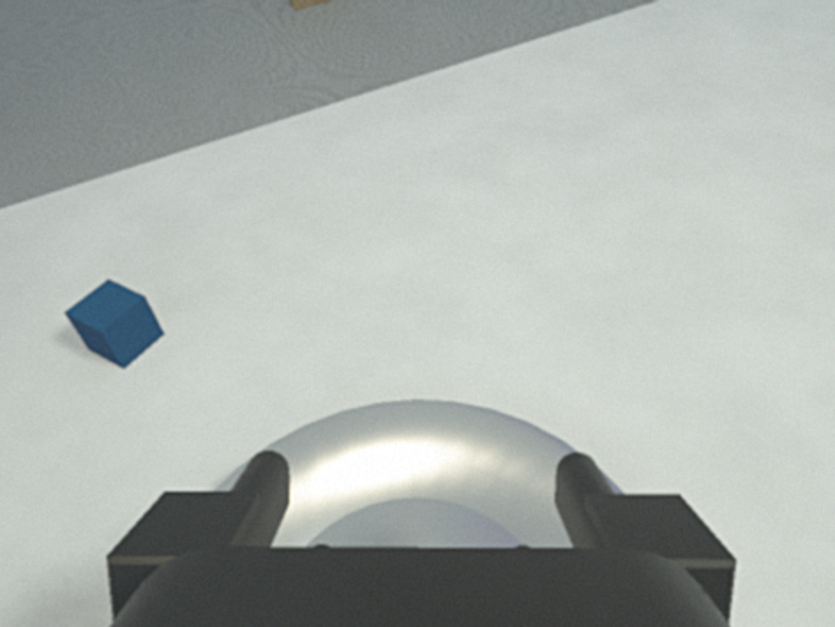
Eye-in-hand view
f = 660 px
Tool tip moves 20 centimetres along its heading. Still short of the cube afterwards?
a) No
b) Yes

a

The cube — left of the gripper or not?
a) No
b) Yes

b

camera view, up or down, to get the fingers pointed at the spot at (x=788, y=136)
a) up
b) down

a

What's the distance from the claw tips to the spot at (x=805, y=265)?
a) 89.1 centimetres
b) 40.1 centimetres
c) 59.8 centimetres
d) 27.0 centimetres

d

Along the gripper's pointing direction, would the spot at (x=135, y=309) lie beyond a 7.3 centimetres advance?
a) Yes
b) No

a

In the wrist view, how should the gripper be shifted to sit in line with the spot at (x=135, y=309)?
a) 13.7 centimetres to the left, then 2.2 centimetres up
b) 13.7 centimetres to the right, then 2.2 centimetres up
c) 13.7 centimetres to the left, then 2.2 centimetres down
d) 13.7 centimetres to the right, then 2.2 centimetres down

a

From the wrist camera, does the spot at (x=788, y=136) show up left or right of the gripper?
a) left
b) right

b

